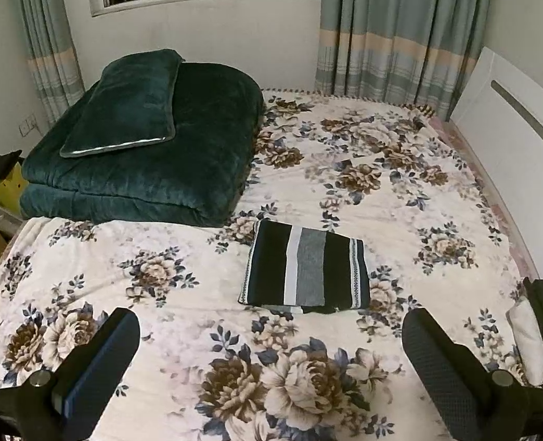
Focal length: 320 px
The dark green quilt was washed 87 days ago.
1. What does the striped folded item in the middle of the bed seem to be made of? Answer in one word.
Fabric
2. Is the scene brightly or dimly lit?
Brightly lit
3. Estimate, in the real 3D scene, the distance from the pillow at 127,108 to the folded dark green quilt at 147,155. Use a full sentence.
Measured in 3D, the distance from the pillow at 127,108 to the folded dark green quilt at 147,155 is 8.1 inches.
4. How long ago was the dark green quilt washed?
87 days ago
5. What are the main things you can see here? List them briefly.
Bed with floral cover, green quilt, pillow, striped cloth, curtains, gripper fingers
